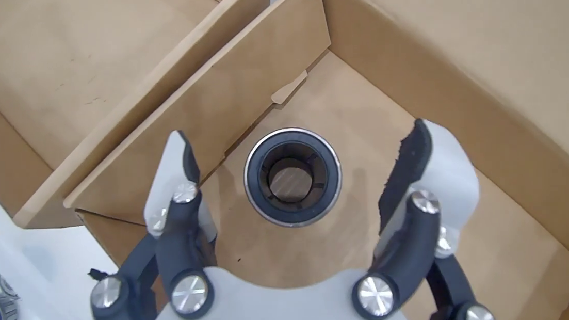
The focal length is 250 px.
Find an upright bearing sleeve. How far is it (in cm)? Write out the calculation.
Location: (292, 217)
Edges: (292, 128), (292, 227)
Size in the image = 227 − 128 = 99 px
True size ≈ 4.9 cm
Distance = focal length × true size / size in the image = 250 × 4.9 / 99 = 12.4 cm
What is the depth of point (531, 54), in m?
0.124
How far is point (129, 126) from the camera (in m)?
0.135
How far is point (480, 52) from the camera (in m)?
0.133
